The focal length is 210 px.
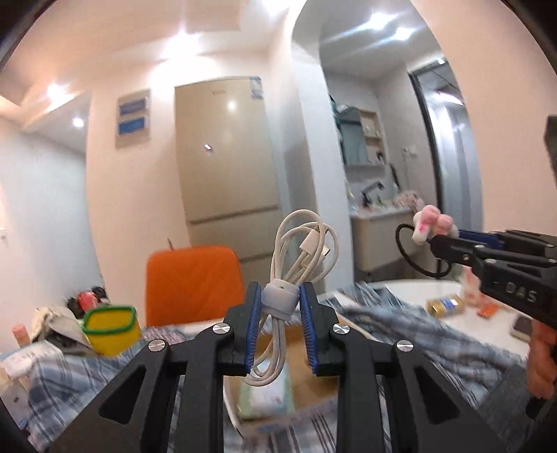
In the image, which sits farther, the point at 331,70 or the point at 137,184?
the point at 331,70

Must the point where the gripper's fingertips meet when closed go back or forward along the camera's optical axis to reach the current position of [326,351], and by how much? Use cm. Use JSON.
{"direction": "back", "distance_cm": 6.0}

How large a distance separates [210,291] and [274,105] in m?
1.615

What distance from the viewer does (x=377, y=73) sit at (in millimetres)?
1675

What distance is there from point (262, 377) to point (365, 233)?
1.479 metres

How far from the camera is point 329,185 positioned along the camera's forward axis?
1.318 metres

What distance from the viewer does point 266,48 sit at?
1428mm

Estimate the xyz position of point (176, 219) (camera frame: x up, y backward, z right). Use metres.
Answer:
(0.097, -1.465, -0.748)

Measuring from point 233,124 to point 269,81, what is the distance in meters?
0.911

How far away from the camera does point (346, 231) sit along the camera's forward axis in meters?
1.388

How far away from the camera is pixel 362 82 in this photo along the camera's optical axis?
1810mm

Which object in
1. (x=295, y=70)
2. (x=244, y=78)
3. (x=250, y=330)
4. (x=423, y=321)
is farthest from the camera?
(x=295, y=70)

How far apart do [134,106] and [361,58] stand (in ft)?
6.937

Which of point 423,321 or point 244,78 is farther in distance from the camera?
point 244,78

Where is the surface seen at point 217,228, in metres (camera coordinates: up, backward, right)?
(0.019, -1.073, -0.309)

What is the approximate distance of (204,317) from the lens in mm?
557

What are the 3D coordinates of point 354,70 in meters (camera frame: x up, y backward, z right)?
(1.719, -1.687, 0.822)

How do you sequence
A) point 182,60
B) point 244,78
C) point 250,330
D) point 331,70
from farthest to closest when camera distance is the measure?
point 331,70
point 182,60
point 244,78
point 250,330

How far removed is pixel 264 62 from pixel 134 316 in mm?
2073

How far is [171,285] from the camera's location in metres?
0.579

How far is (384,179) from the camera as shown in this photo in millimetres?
1960

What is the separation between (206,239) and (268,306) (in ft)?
3.338

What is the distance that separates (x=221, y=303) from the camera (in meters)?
0.545

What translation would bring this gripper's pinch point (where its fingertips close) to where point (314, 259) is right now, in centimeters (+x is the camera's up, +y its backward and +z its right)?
(1.8, 0.1, 2.3)

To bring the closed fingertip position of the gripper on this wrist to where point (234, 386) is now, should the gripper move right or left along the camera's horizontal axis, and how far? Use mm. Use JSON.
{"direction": "left", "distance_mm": 68}

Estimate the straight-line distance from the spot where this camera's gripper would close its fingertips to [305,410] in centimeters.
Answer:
18.6

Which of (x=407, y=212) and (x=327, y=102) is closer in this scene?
(x=327, y=102)
